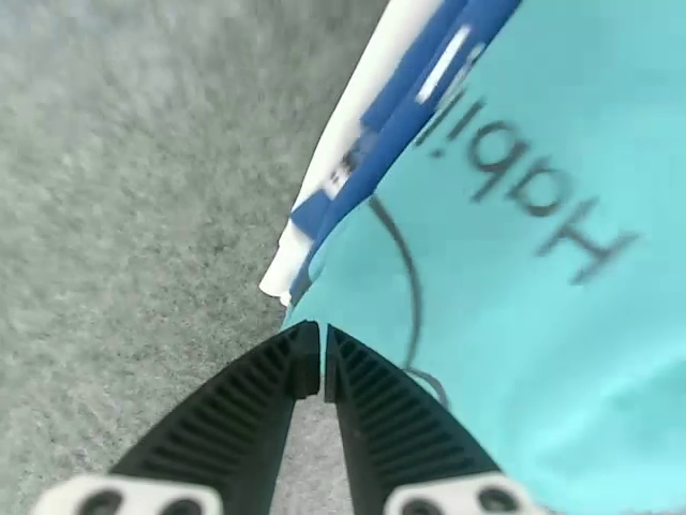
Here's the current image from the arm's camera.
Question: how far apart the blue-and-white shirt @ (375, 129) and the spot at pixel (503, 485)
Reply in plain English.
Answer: Somewhere around 0.097 m.

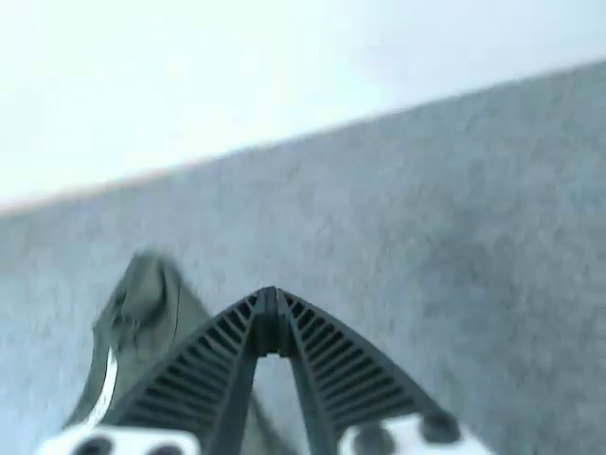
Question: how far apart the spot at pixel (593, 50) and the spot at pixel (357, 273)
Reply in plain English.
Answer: Somewhere around 0.321 m.

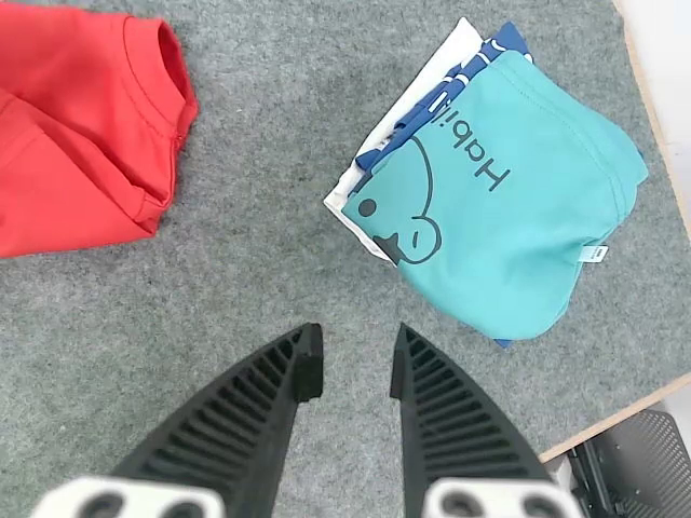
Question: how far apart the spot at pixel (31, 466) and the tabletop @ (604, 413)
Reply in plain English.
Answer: Somewhere around 0.379 m.

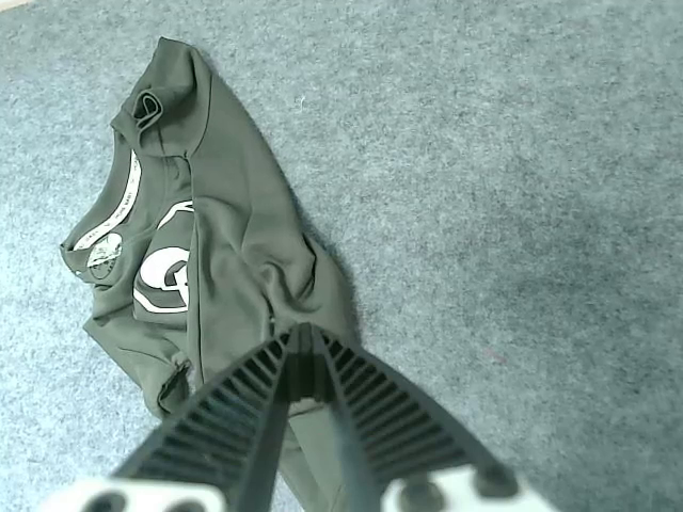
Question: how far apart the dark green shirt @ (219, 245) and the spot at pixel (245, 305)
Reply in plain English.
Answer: Somewhere around 0.048 m.

